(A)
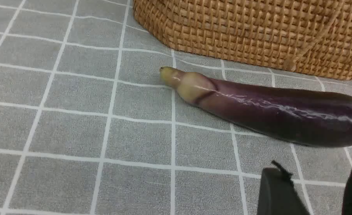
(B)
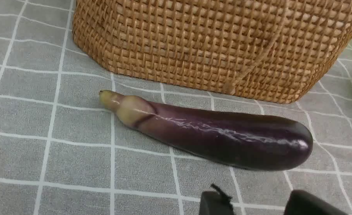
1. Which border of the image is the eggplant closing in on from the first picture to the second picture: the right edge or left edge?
left edge
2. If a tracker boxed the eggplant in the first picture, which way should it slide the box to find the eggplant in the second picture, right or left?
left
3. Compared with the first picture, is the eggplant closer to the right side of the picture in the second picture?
no
